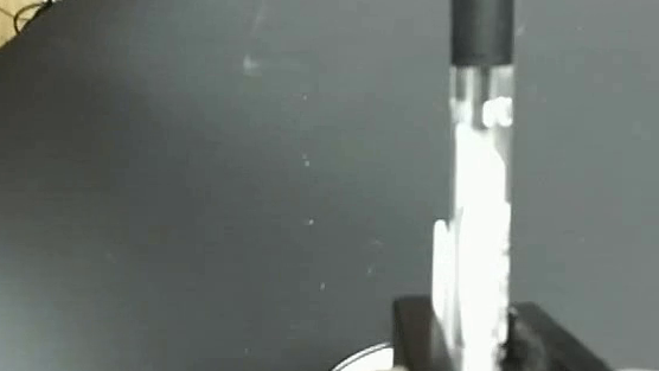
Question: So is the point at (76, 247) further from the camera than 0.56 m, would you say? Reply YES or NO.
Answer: NO

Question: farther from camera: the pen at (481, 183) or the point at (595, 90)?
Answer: The point at (595, 90)

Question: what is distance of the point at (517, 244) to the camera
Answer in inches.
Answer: 16.3 in

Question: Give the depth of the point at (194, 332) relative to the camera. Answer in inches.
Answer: 15.7 in

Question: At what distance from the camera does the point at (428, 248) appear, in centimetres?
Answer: 41.6 cm

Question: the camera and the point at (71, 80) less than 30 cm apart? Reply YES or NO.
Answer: NO

